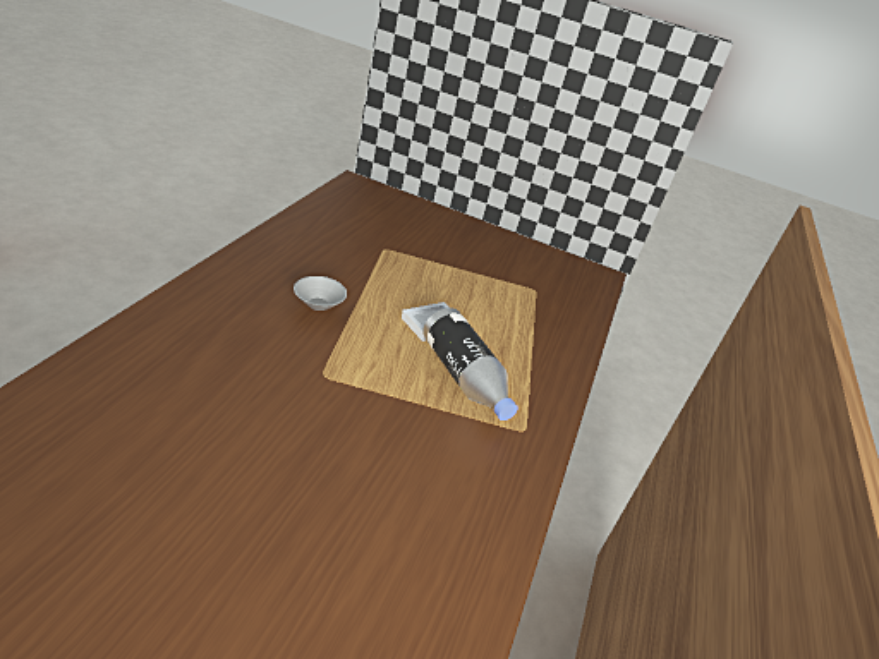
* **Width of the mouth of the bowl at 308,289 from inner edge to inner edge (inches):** 3
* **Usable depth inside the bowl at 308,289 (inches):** 1
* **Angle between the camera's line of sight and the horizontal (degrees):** 35
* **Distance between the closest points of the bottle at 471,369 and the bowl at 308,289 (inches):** 5
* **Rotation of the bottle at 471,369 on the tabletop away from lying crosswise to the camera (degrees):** 63
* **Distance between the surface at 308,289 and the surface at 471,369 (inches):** 13
